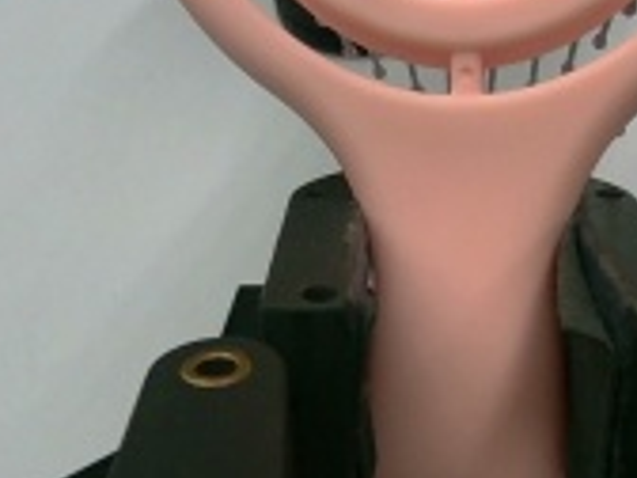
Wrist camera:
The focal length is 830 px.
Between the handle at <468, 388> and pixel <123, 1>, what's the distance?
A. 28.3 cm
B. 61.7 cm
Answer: A
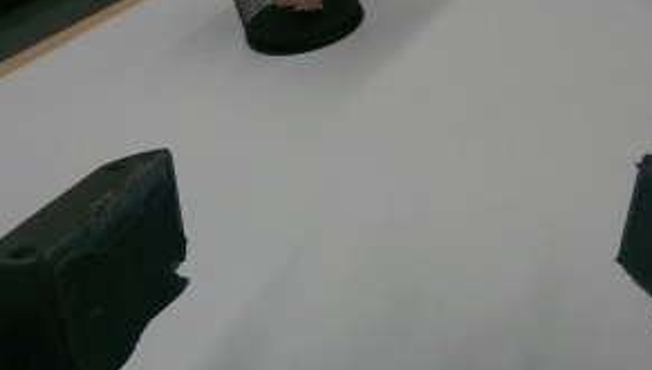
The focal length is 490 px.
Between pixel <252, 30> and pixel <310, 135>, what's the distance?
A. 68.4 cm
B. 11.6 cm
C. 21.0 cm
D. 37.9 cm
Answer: B
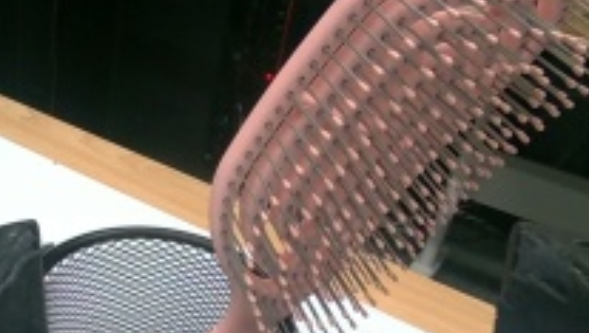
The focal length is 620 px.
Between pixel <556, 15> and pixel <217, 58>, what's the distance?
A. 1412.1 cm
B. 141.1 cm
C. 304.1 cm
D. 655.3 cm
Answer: B
